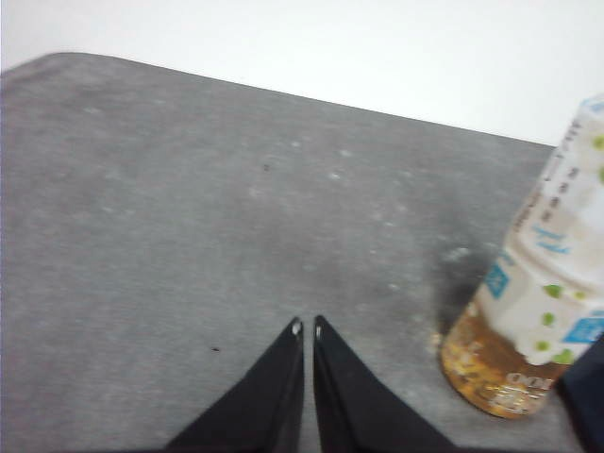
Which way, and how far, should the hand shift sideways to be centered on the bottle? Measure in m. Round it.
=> 0.11 to the right
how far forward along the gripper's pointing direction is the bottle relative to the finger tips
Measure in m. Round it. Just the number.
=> 0.08
